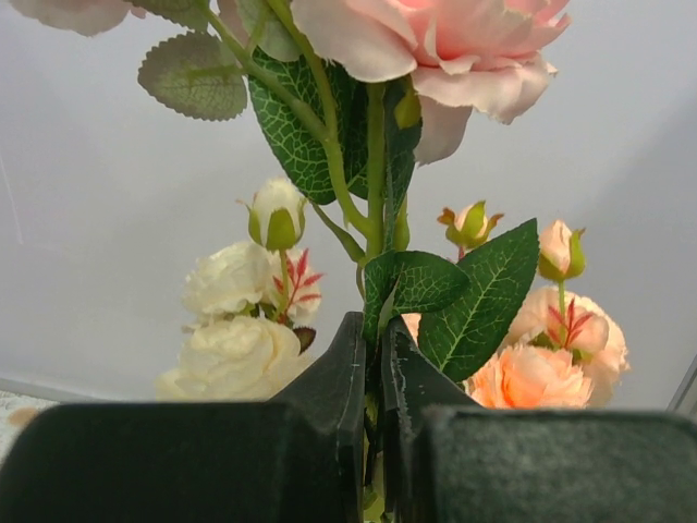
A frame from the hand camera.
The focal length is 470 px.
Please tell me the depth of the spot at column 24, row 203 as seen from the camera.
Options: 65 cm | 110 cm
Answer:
65 cm
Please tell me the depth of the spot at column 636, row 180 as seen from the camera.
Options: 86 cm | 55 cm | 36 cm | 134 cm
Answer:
55 cm
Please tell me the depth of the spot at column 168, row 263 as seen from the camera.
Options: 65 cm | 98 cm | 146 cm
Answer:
65 cm
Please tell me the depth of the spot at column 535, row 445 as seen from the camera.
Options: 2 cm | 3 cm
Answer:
3 cm
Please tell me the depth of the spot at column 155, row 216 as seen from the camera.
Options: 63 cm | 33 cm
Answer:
63 cm
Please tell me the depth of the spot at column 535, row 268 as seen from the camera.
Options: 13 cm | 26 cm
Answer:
13 cm
